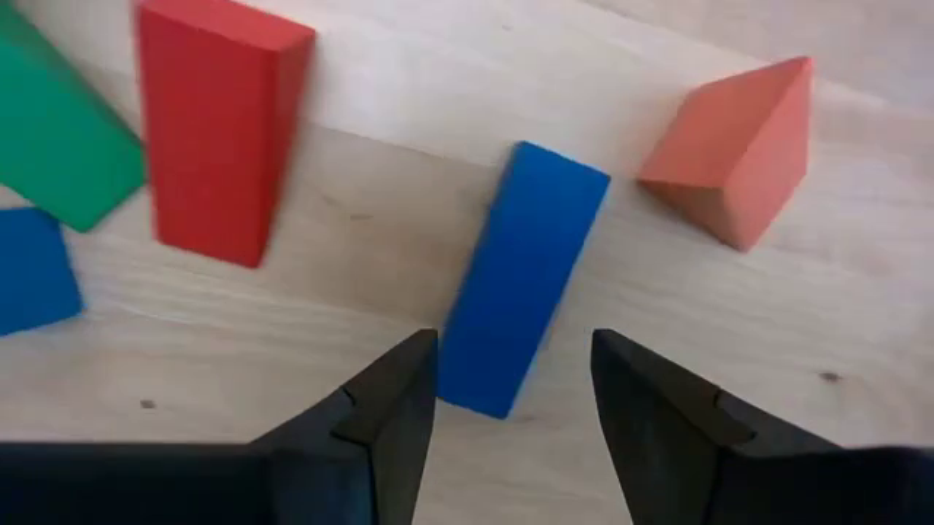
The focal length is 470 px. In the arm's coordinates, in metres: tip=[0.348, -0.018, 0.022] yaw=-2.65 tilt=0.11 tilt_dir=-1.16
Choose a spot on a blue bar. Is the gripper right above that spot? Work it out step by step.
Blue bar: pixel (521, 274)
Where the gripper would land: (509, 321)
Offset right in the image ~ 0.003 m
Offset up in the image ~ 0.013 m
Image right, in the arm's axes = (cos(yaw), sin(yaw)) = (cos(-2.65), sin(-2.65)) = (-0.882, -0.472)
Image up, in the arm's axes = (-sin(yaw), cos(yaw)) = (0.472, -0.882)
Move = offset right * image right + offset up * image up = 0.003 * (-0.882, -0.472) + 0.013 * (0.472, -0.882) = (0.003, -0.013) m
New position = tip + move = (0.348, -0.018) + (0.003, -0.013) = (0.351, -0.031) m
Distance to move = sqrt(0.003**2 + (-0.013)**2) = 0.013 m
Lined up (within 0.02 m)? 0.013 < 0.02, so yes
